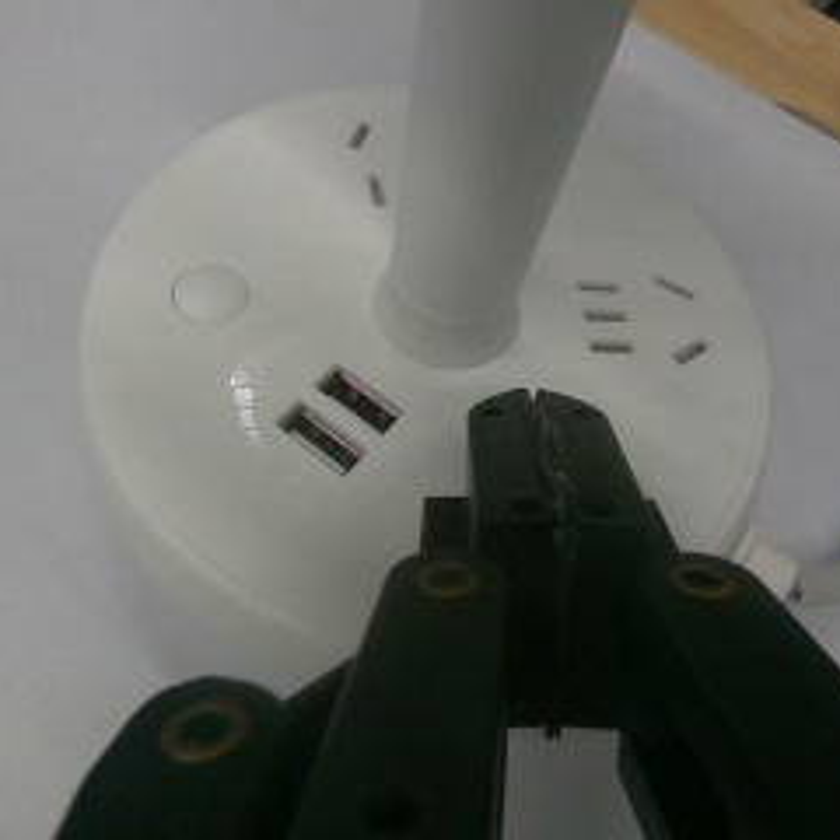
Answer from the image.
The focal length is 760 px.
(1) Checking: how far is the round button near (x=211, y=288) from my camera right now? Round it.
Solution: About 12 centimetres from the camera.
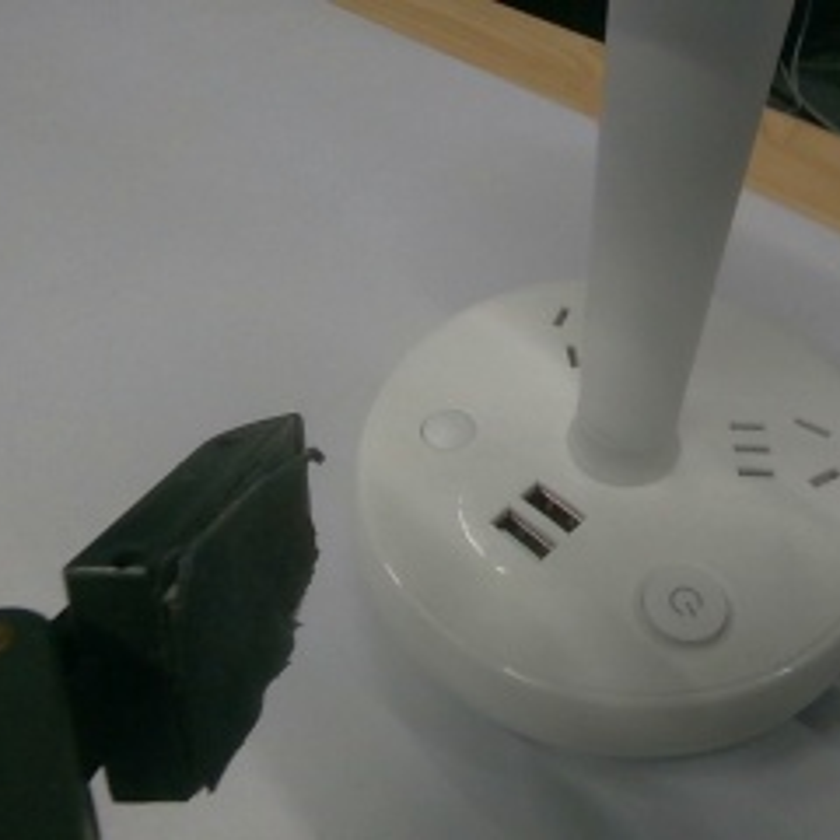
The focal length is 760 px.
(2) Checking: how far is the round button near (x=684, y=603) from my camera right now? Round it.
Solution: About 14 centimetres from the camera.
